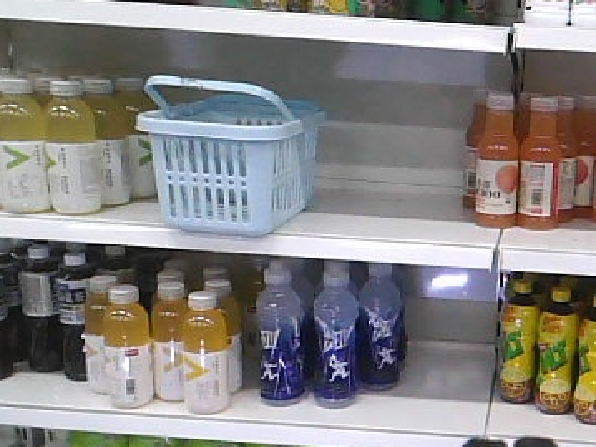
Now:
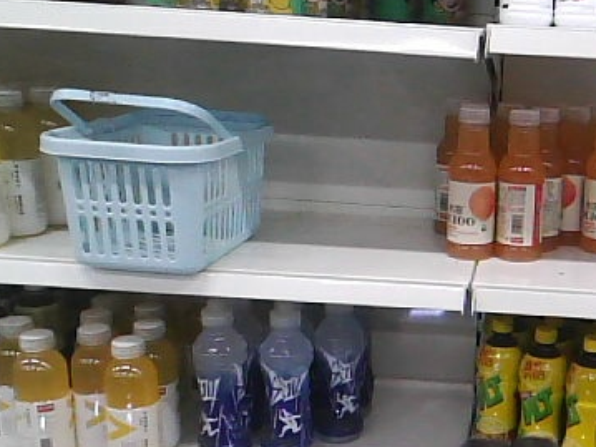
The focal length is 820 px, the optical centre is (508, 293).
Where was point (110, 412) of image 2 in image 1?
[186, 356]
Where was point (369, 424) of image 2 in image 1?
[405, 376]
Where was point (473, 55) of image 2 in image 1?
[502, 50]
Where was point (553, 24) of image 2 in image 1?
[570, 23]
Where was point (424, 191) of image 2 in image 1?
[453, 171]
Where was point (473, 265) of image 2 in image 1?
[499, 232]
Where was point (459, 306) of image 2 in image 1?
[487, 264]
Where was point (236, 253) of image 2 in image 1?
[296, 220]
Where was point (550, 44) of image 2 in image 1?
[567, 40]
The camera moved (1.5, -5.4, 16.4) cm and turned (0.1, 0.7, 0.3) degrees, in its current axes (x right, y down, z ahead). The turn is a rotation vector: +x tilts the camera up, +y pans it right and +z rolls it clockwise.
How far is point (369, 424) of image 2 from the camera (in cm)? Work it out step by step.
Same point in image 1: (405, 376)
Lens distortion: small
With the camera's turn undone = (405, 376) rotated by (-0.1, -0.7, -0.3) degrees = (395, 378)
Parallax in y = 378 - 424 = -46 px
Pixels from centre = 378 - 293 = 85 px
Depth = (focal length × move down - pixels from centre × move ahead) / parallax = (820 × (-5.4) - 85 × 16.4) / (-46) = (-4428 - 1394) / (-46) = -5822 / (-46) = 126.6 cm
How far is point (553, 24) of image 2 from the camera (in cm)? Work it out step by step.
Same point in image 1: (570, 23)
Lens distortion: small
With the camera's turn undone = (570, 23) rotated by (-0.1, -0.7, -0.3) degrees = (558, 25)
Parallax in x = 558 - 553 = 5 px, too small to triangulate
Depth ≈ 99.3 cm
